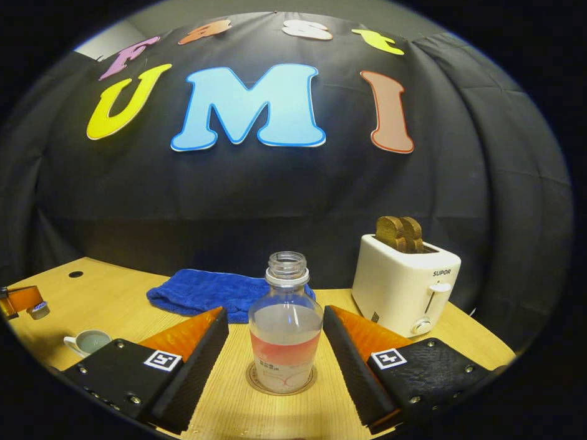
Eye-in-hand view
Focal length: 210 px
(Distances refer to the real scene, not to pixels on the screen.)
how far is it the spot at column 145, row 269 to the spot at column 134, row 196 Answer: 235 mm
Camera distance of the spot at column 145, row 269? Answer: 426 mm
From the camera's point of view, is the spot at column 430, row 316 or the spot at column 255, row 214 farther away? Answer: the spot at column 255, row 214
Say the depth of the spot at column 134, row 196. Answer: 386 mm
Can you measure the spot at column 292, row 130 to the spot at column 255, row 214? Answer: 226 mm
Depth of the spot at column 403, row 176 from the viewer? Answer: 430 mm
